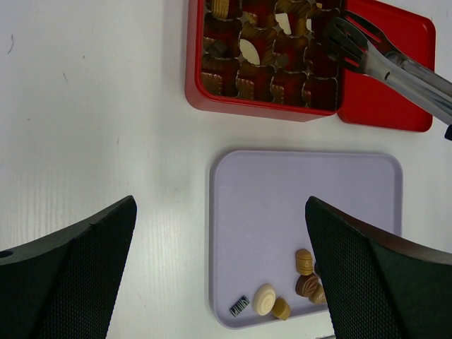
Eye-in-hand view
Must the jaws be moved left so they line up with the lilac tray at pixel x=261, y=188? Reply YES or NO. NO.
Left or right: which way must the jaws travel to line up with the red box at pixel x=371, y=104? right
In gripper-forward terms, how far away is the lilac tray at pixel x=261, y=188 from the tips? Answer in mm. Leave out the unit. 129
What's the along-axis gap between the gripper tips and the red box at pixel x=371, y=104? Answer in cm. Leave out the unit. 26.1
